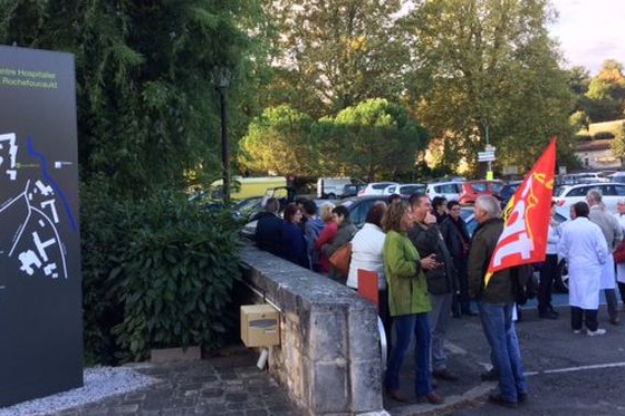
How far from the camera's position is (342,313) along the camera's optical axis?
14.4 ft

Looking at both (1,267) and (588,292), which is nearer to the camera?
(1,267)

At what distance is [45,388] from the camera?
5198 mm

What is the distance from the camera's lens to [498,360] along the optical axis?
5590 millimetres

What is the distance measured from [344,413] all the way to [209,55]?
241 inches

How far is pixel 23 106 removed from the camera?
499 cm

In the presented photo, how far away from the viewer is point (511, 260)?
17.8 ft

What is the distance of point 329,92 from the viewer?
46177 mm

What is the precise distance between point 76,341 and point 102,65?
12.8 feet

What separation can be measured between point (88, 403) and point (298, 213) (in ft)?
12.8

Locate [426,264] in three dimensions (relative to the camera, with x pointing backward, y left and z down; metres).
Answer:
(-5.73, -1.04, 0.52)

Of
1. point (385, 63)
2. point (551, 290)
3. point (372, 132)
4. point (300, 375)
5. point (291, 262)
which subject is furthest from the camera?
point (385, 63)

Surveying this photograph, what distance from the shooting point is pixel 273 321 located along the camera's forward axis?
17.4ft

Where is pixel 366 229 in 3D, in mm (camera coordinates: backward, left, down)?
(-6148, -527, 206)

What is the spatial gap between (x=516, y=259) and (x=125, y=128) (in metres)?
5.46

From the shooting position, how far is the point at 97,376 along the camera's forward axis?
5.86m

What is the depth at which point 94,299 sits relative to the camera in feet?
21.4

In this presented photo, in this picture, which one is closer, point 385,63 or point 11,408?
point 11,408

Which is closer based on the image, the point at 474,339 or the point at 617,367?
the point at 617,367

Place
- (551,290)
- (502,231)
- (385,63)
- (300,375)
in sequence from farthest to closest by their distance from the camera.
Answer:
(385,63)
(551,290)
(502,231)
(300,375)

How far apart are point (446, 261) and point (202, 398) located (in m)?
2.63

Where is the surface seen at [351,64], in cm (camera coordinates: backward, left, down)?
(-4495, -274, -1025)

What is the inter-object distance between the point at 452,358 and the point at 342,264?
167cm
